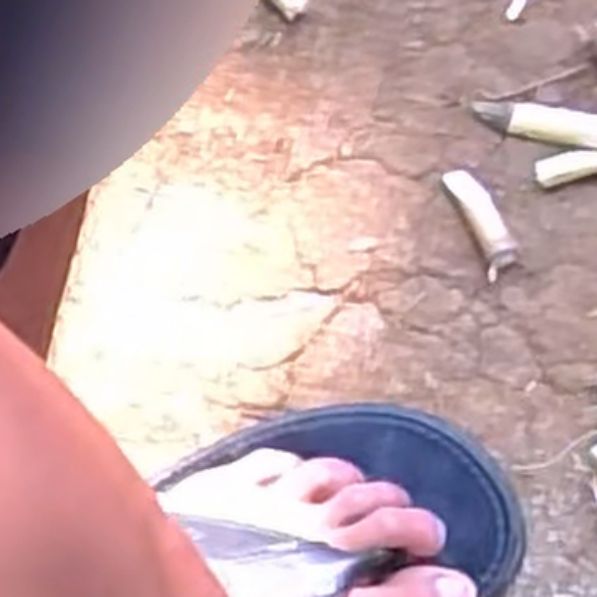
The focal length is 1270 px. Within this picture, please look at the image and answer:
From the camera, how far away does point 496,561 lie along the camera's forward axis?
1.642 ft

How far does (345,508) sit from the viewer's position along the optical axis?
49.7 centimetres

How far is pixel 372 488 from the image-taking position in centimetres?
50.4

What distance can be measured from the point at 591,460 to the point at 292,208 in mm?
182

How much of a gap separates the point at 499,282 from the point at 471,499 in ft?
0.35

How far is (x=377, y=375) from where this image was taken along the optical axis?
1.819ft

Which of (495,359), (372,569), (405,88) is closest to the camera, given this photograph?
(372,569)

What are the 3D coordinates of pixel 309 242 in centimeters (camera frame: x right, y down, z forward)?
(0.5, -2.6, 58.7)

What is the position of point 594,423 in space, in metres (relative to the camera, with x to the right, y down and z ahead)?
(0.127, 0.054, 0.535)

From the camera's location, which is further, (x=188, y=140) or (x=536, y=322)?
(x=188, y=140)

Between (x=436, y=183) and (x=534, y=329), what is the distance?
8.3cm

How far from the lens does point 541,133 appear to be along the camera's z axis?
1.929 ft

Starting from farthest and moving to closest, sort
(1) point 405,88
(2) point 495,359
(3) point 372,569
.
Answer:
(1) point 405,88 → (2) point 495,359 → (3) point 372,569

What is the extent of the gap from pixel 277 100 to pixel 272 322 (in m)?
0.12

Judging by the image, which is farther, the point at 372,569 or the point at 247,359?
the point at 247,359

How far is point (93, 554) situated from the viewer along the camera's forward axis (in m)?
0.27

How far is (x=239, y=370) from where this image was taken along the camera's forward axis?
0.57 metres

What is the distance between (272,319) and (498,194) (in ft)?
0.39

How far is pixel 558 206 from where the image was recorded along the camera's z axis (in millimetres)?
574

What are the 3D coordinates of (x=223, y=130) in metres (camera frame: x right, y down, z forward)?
(-0.036, -0.081, 0.618)

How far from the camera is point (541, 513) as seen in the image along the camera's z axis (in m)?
0.53

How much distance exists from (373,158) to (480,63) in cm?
7.3

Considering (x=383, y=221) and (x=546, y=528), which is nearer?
(x=546, y=528)
